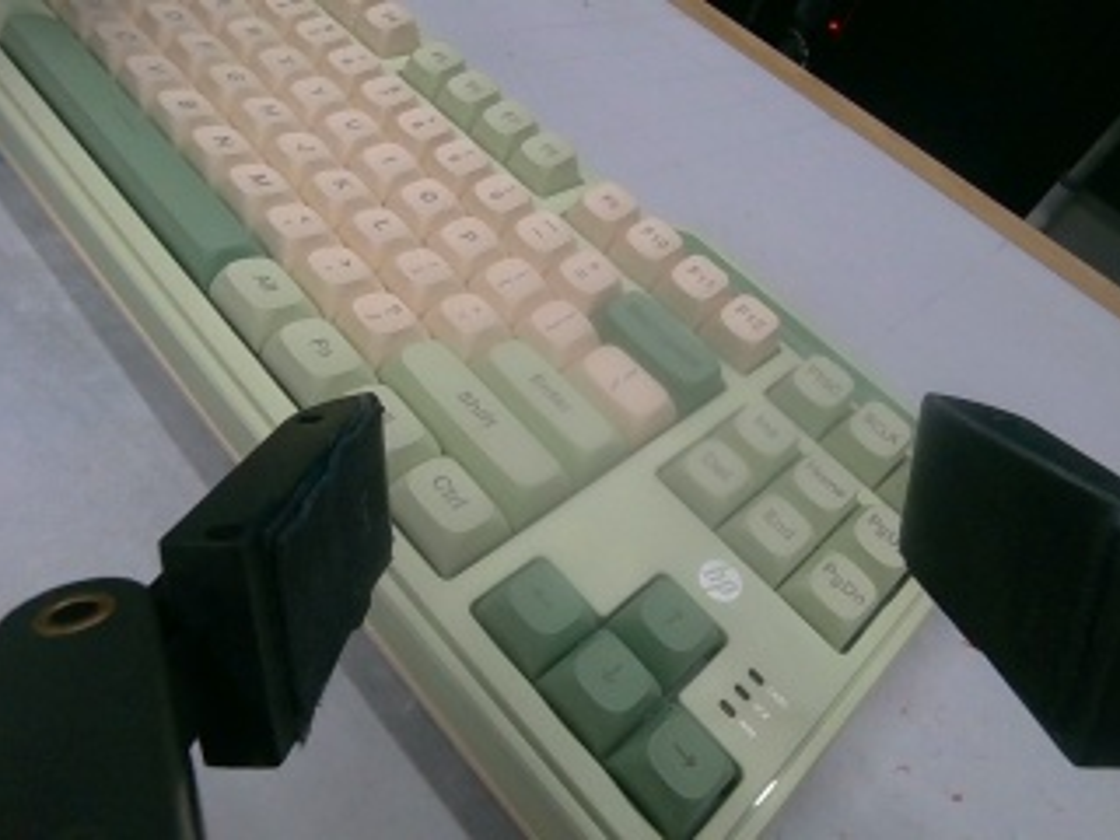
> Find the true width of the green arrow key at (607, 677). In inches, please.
Maybe 0.6 in.
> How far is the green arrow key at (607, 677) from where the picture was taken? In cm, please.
Looks like 14.0 cm.
